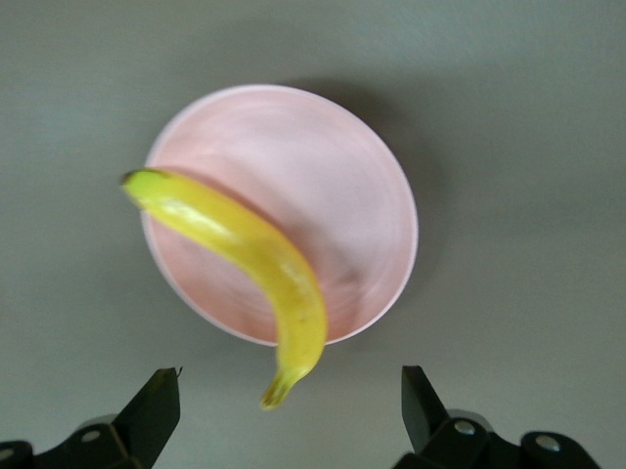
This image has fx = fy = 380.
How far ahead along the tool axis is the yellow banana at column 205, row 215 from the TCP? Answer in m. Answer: Along the gripper's pointing direction, the yellow banana at column 205, row 215 lies ahead of the fingertips by 0.093 metres.
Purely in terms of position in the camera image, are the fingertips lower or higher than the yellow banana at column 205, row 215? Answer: In the camera image, the fingertips appear lower than the yellow banana at column 205, row 215.
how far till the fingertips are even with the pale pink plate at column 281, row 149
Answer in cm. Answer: In the pointing direction, the distance still to close between the jaws and the pale pink plate at column 281, row 149 is 11.1 centimetres.
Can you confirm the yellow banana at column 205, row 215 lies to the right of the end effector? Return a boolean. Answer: false
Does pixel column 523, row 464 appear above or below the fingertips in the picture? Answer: In the picture, pixel column 523, row 464 is below the fingertips.
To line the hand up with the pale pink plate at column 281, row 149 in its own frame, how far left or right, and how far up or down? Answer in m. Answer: In the tool frame, pointing the fingers straight at the pale pink plate at column 281, row 149 calls for a shift of 0.012 metres to the left and 0.108 metres up.
